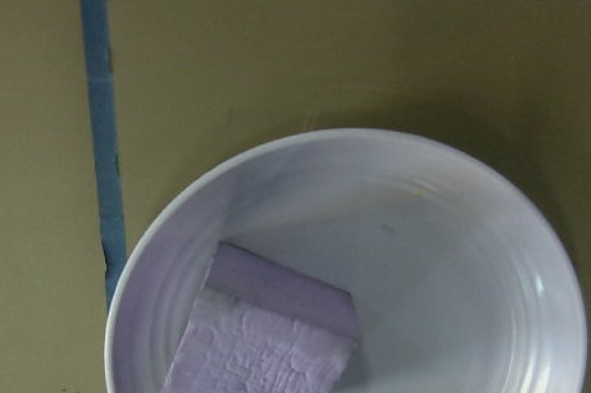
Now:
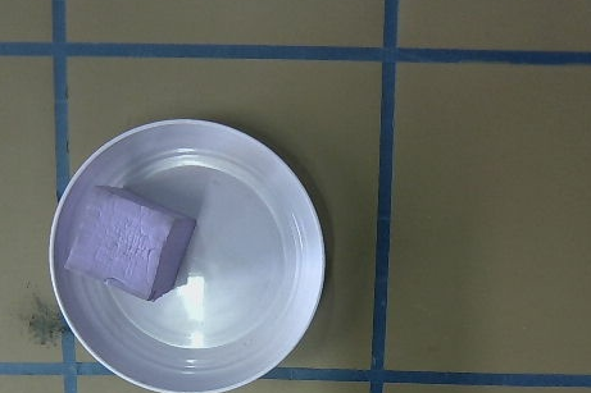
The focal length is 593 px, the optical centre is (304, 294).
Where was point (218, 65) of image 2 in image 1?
[403, 10]
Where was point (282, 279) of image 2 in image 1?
[487, 382]
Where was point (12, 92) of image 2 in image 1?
[3, 62]
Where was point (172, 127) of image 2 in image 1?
[321, 144]
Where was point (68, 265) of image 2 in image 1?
out of view
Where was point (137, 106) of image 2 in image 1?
[246, 90]
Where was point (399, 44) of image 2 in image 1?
out of view
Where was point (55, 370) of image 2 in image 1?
out of view
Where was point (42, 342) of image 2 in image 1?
out of view
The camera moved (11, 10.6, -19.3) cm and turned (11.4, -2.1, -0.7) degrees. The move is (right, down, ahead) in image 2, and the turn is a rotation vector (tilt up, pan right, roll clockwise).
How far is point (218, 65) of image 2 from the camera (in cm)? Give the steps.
Same point in image 1: (403, 10)
Lens distortion: small
Corrected for the turn = (403, 10) rotated by (-11.4, 2.1, 0.7) degrees = (420, 144)
Parallax in x = 420 - 218 = 202 px
Pixels from centre = 420 - 304 = 116 px
Depth = (focal length * move right - pixels from centre * move ahead) / parallax = (593 * 11 - 116 * (-19.3)) / 202 = (6523 - (-2238.8)) / 202 = 8761.8 / 202 = 43.4 cm
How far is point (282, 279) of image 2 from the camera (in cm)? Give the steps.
Same point in image 1: (487, 382)
Lens distortion: small
Corrected for the turn = (487, 382) rotated by (-11.4, 2.1, 0.7) degrees = (520, 513)
Parallax in x = 520 - 282 = 238 px
Pixels from centre = 520 - 304 = 216 px
Depth = (focal length * move right - pixels from centre * move ahead) / parallax = (593 * 11 - 216 * (-19.3)) / 238 = (6523 - (-4168.8)) / 238 = 10691.8 / 238 = 44.9 cm
